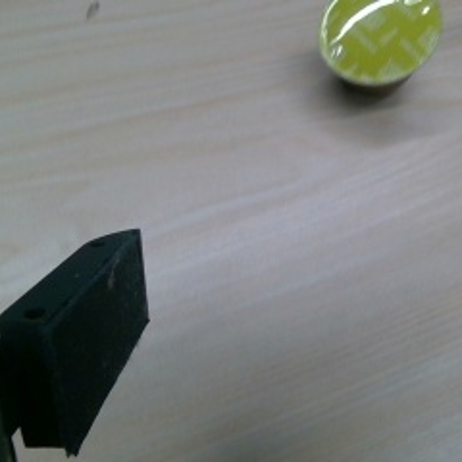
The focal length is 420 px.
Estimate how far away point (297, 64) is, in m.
0.220
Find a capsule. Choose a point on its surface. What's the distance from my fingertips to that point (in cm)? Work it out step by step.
Where the fingertips would meet: pixel (314, 259), depth ≈ 11.4 cm
Capsule: pixel (382, 39), depth ≈ 17.9 cm
Ahead = object depth − fingertip depth = 17.9 − 11.4 = 6.5 cm
Right of the fingertips ≈ 3.5 cm
Down from the fingertips ≈ -9.0 cm
Distance = √(ahead² + right² + down²) = √(6.5² + 3.5² + (-9.0)²) = 11.6 cm
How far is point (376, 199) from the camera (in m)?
0.177
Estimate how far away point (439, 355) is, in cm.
14.4
